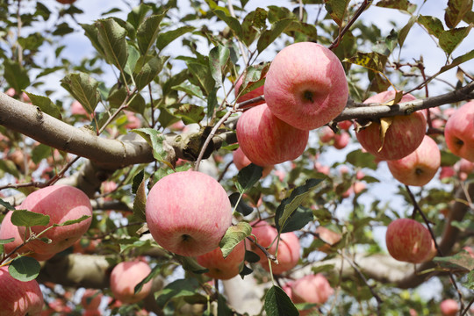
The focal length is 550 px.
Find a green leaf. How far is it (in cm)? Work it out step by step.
Pixel: (293, 204)
Opposite edges: (276, 226), (313, 179)
Size in the image = √((313 - 276)² + (226 - 179)²) = 60 px
Physical size ≈ 5.9 cm
Depth = focal length · physical size / size in the image = 550 · 5.9 / 60 = 54.1 cm
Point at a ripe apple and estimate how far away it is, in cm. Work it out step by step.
Pixel: (306, 85)
Opposite edges: (299, 42), (313, 128)
Size in the image = √((313 - 299)² + (128 - 42)²) = 87 px
Physical size ≈ 8.3 cm
Depth = focal length · physical size / size in the image = 550 · 8.3 / 87 = 52.5 cm
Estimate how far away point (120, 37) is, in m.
0.628
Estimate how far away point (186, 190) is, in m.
0.485
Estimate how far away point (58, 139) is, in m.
0.537
